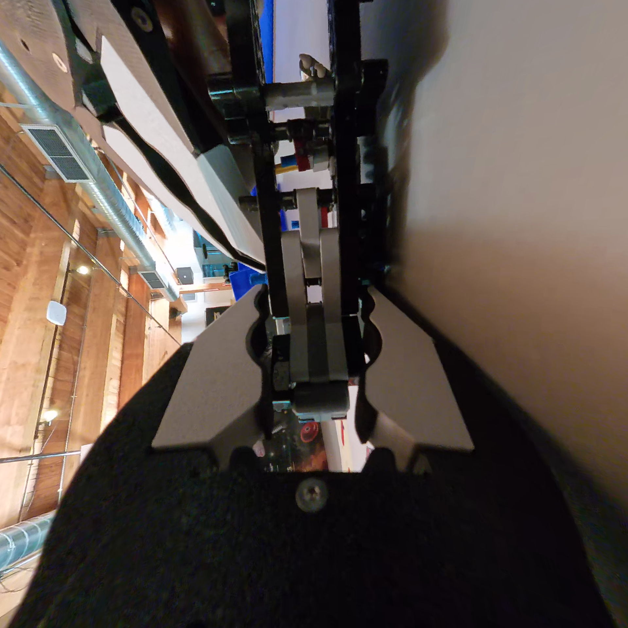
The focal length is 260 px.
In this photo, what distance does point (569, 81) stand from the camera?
0.053 m

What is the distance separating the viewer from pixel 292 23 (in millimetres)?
258

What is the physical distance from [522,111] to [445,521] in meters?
0.089

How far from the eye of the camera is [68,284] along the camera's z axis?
390.8 cm

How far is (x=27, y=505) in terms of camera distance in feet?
9.398

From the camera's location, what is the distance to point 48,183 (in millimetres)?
3551

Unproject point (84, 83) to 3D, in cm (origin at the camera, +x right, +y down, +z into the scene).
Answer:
(-9.7, -9.7, 11.1)

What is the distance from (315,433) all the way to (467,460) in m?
0.316

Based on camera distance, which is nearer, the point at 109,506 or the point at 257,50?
the point at 109,506

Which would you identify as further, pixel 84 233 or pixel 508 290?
pixel 84 233

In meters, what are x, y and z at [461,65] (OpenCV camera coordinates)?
(0.043, -0.073, 0.077)

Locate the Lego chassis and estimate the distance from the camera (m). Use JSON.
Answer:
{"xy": [312, 340], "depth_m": 0.117}

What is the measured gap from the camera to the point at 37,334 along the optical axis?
9.487 ft

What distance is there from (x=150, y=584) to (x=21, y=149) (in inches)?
204.10

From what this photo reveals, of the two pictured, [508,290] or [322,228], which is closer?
[508,290]

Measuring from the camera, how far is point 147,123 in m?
0.105

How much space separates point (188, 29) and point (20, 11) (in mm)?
56

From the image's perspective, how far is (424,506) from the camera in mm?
49
